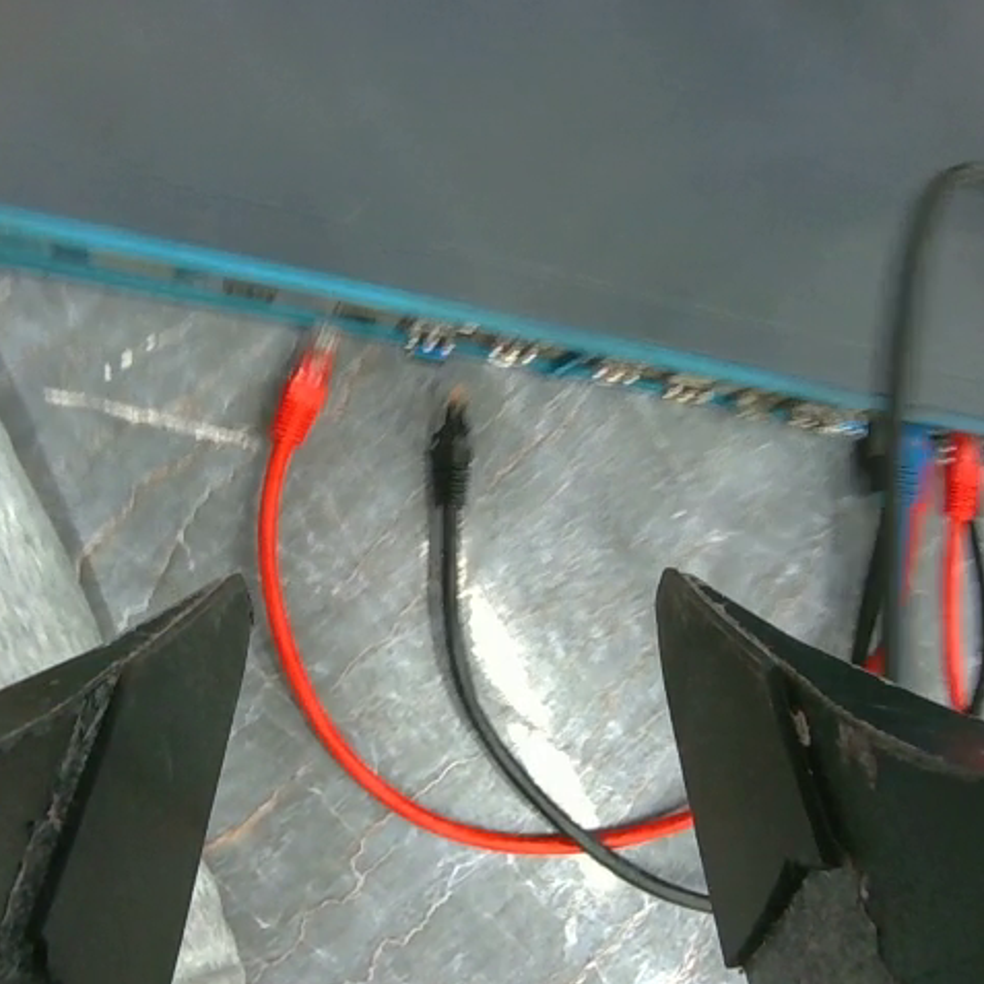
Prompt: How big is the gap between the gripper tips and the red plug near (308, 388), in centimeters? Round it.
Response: approximately 14 cm

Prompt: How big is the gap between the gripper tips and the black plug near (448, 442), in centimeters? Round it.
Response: approximately 14 cm

